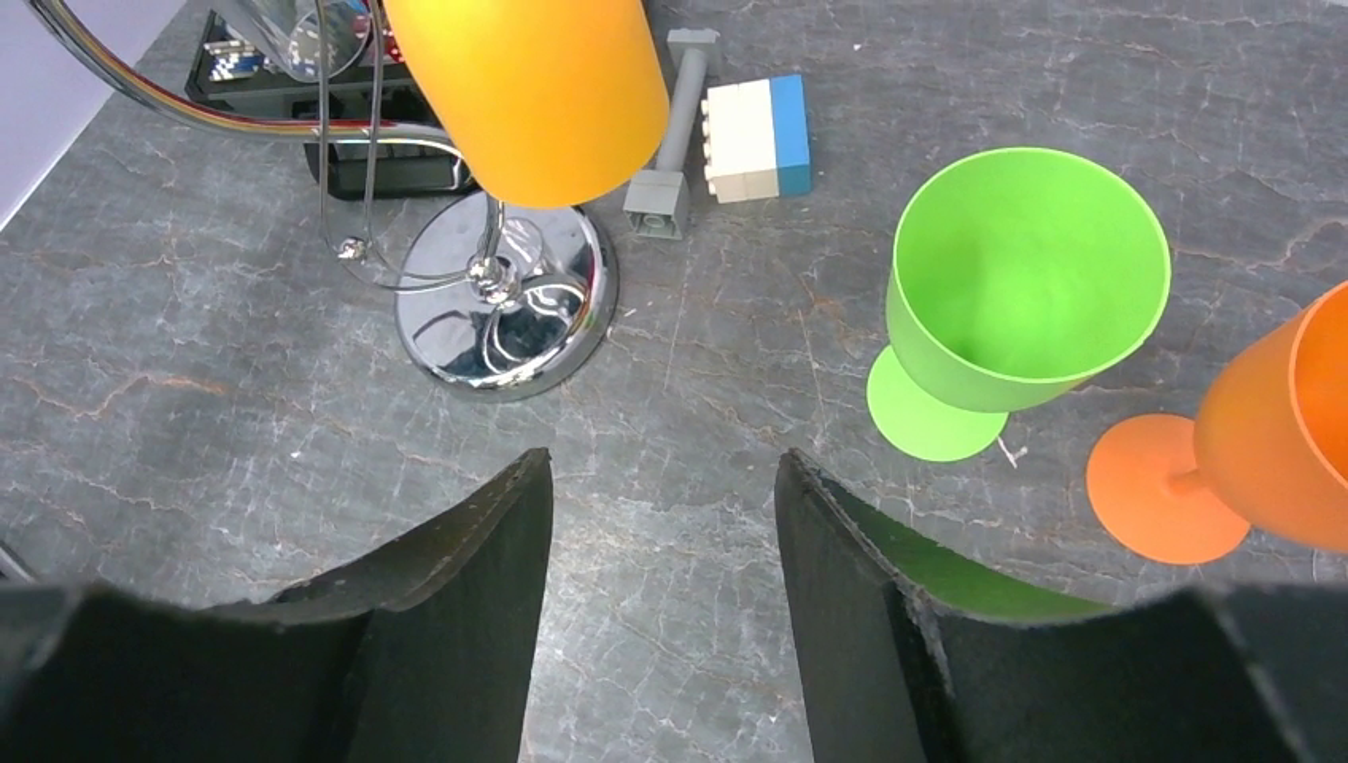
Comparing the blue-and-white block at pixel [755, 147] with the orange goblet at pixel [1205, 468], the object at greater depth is the blue-and-white block.
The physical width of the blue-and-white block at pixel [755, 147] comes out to 6.0 centimeters.
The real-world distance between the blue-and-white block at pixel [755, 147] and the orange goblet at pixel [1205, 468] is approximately 27.4 centimeters.
